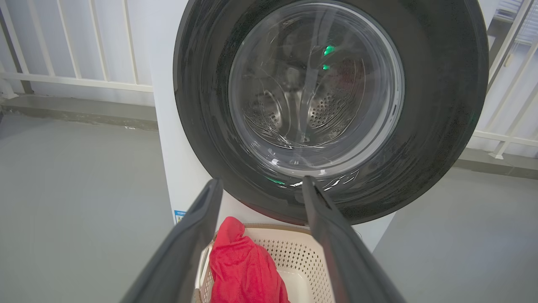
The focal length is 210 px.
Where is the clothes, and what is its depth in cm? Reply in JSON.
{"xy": [244, 269], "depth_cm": 41.2}
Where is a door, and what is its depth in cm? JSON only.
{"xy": [420, 104], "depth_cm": 33.4}
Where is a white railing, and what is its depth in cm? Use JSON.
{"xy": [84, 82], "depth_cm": 110.2}
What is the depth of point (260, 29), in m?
0.34
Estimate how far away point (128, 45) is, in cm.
103.2
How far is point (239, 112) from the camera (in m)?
0.41
